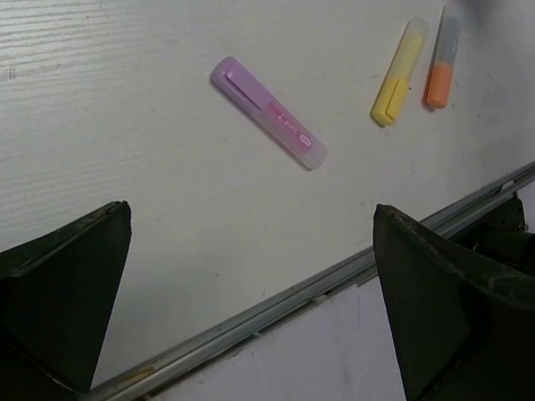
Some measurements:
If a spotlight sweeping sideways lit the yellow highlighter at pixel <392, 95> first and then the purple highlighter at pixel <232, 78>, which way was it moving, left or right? Left
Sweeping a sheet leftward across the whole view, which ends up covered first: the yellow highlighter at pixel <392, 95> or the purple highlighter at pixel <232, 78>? The yellow highlighter
